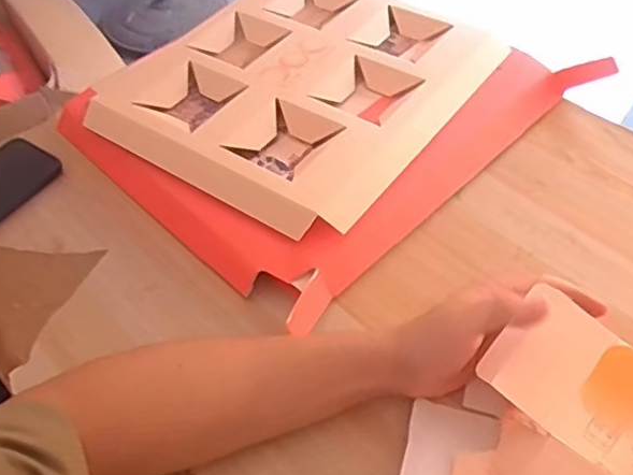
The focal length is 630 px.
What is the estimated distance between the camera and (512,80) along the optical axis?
2.189ft

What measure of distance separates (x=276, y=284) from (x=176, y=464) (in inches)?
6.68

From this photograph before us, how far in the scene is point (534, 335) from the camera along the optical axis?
43.7 cm

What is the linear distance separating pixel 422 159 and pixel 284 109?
14.7 cm

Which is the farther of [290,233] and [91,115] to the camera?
[91,115]

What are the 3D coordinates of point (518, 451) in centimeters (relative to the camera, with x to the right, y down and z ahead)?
(13.4, 14.2, 42.5)

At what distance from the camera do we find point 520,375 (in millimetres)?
429

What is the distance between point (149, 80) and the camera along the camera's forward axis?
2.169 ft

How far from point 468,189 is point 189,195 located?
267mm

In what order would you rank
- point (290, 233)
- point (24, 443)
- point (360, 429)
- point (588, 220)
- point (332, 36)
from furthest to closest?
point (332, 36) > point (588, 220) > point (290, 233) > point (360, 429) > point (24, 443)

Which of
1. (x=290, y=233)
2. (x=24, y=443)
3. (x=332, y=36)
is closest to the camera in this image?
(x=24, y=443)

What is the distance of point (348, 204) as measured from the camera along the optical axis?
55.0 cm

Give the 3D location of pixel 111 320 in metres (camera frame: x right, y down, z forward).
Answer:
(-0.179, 0.073, 0.551)

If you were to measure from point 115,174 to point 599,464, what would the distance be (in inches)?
18.32

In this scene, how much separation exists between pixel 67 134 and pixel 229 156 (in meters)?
0.189

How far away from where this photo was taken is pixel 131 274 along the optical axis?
0.573 metres

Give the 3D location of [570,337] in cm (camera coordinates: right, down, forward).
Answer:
(17.3, 6.8, 43.7)

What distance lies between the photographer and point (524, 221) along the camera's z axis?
600 mm

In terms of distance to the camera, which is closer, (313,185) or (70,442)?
(70,442)

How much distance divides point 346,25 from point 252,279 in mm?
332

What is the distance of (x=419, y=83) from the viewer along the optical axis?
635mm

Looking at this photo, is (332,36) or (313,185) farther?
(332,36)

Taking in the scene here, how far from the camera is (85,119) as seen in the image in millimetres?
625
